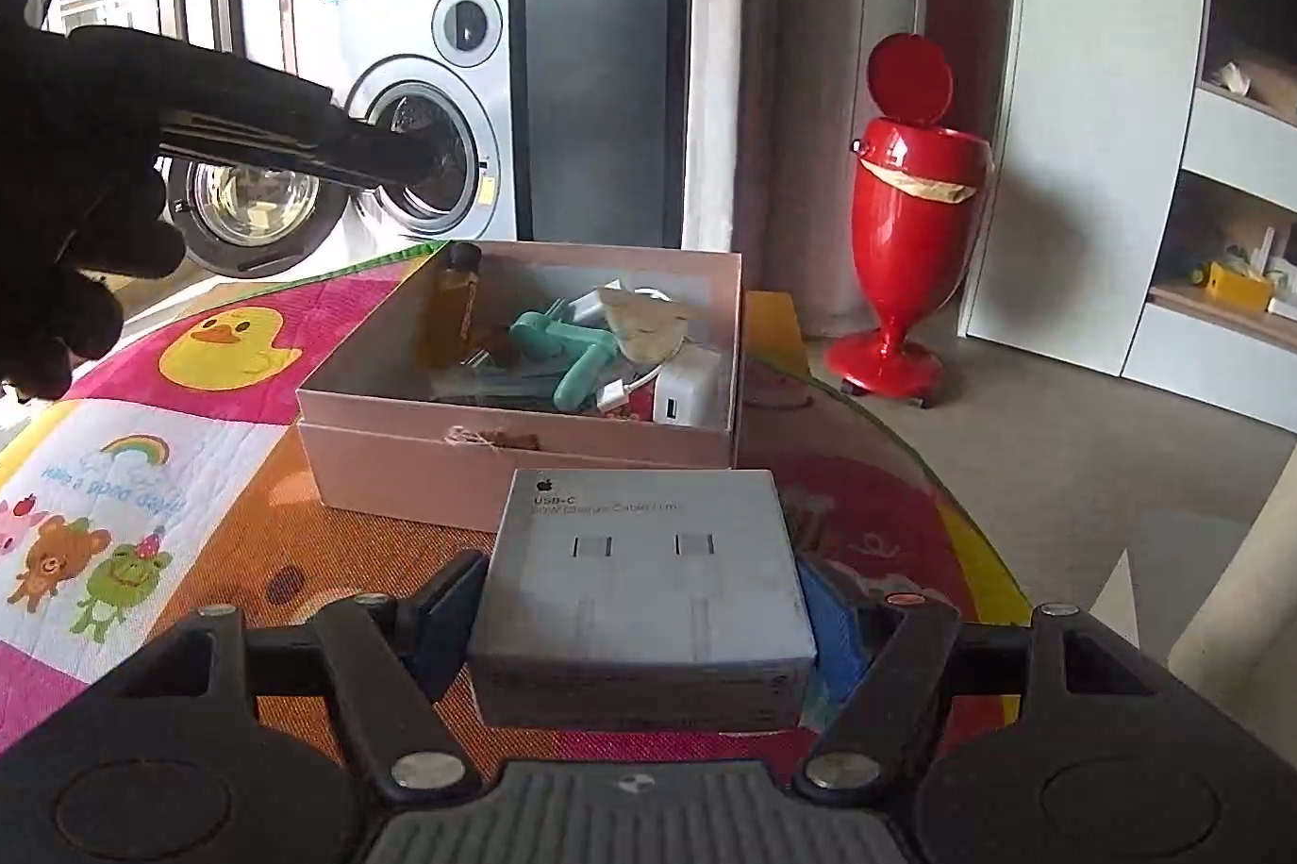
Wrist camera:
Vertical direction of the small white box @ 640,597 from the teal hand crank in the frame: down
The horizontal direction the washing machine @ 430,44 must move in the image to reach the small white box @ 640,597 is right.
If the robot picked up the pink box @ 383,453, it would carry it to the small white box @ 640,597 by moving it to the right in the frame.
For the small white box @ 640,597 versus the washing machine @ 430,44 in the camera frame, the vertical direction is down.
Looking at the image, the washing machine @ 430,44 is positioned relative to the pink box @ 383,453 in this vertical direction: up.
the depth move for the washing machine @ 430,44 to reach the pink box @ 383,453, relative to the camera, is closer
